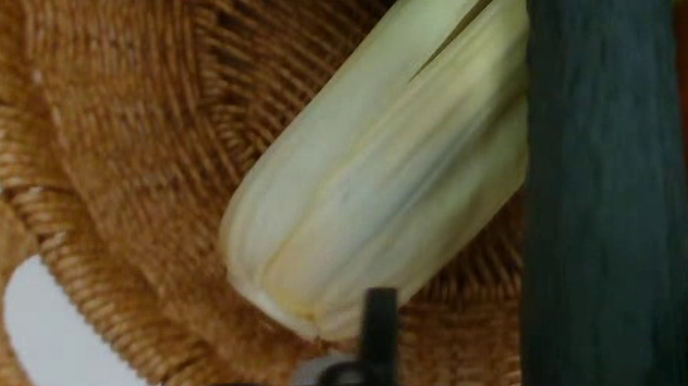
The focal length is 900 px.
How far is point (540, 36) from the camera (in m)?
0.216
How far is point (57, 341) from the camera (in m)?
0.285
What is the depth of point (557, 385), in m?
0.190
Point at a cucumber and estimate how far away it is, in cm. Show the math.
Location: (609, 334)
Edges: (529, 158), (682, 155)
Apparent span = √((682 - 529)² + (158 - 155)²) = 153 px
Physical span ≈ 3.4 cm
Depth = focal length × physical span / apparent span = 900 × 3.4 / 153 = 20.0 cm
